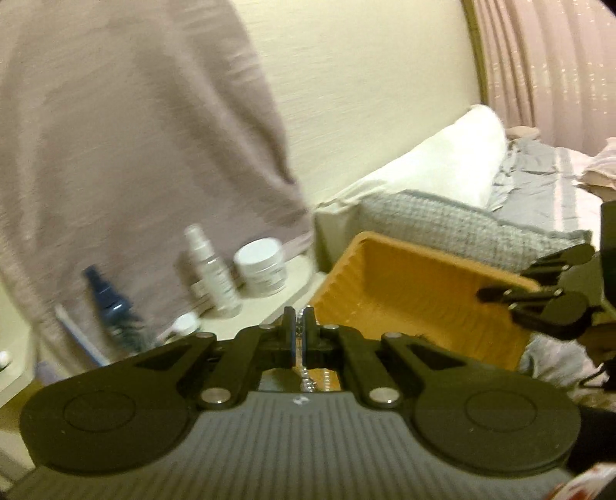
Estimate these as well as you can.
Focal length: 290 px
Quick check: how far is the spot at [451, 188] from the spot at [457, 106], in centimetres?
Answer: 94.9 centimetres
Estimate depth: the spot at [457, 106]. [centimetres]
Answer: 117.4 centimetres
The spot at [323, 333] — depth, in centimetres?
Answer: 10.7 centimetres
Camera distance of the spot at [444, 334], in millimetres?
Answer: 314 millimetres
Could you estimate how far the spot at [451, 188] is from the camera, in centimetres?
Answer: 57.0 centimetres
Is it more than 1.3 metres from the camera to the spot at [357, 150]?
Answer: no
